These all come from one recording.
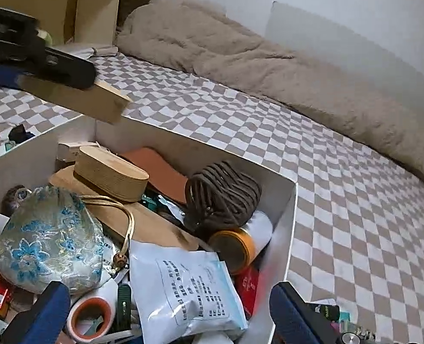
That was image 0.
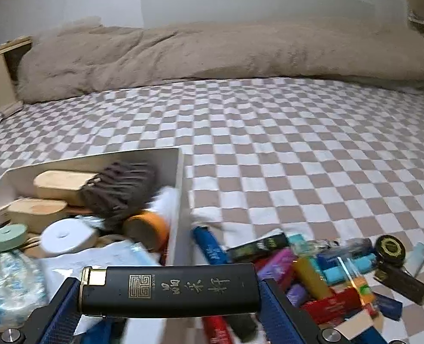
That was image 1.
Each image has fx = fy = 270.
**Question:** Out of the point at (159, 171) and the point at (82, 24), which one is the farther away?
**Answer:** point at (82, 24)

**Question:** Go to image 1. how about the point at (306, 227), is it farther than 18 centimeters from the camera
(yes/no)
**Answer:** yes

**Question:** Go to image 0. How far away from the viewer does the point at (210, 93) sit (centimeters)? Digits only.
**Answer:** 80.1

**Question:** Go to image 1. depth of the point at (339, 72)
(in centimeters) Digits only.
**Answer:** 85.9

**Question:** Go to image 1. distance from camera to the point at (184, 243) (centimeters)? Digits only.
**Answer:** 23.4

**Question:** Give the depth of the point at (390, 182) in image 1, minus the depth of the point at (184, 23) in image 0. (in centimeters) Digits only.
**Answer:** -53.2

